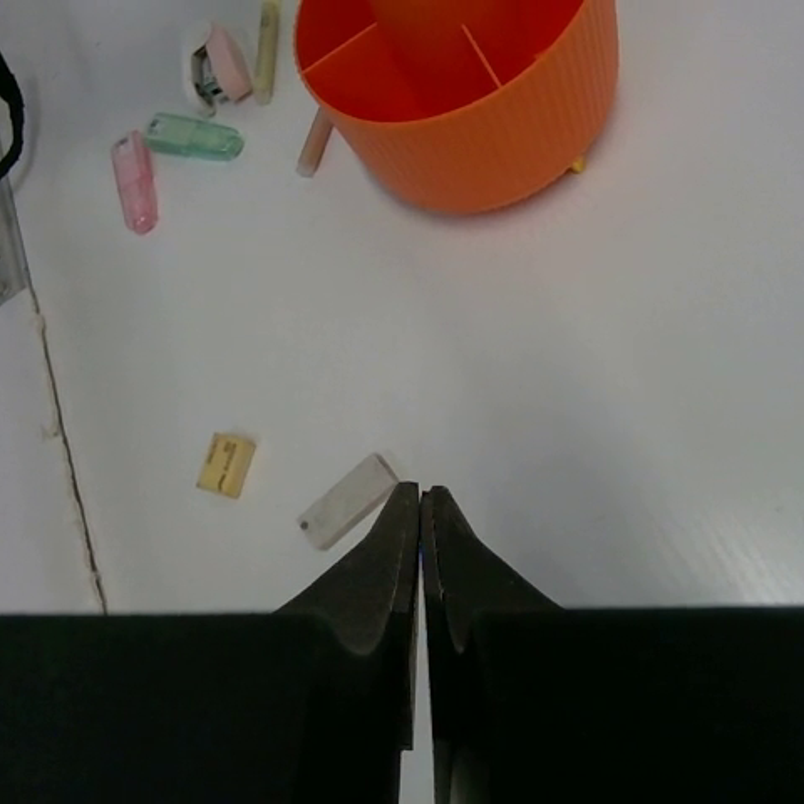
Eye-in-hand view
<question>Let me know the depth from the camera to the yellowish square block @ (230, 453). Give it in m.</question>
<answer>0.365 m or so.</answer>
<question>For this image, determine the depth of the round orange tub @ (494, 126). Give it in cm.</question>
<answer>Around 27.8 cm.</answer>
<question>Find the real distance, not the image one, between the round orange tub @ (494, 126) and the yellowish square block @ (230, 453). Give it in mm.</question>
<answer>218 mm</answer>
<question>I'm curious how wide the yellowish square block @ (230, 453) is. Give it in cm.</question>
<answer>Probably around 2.4 cm.</answer>
